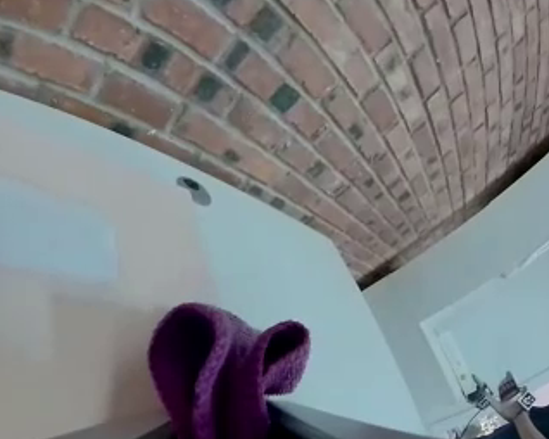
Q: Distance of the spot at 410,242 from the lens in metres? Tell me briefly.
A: Its depth is about 1.16 m.
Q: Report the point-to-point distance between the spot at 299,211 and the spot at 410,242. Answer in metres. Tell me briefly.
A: About 0.75 m, straight-line.
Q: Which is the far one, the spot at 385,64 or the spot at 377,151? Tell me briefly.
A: That would be the spot at 377,151.
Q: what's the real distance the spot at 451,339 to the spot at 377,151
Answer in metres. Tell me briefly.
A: Looks like 1.01 m.
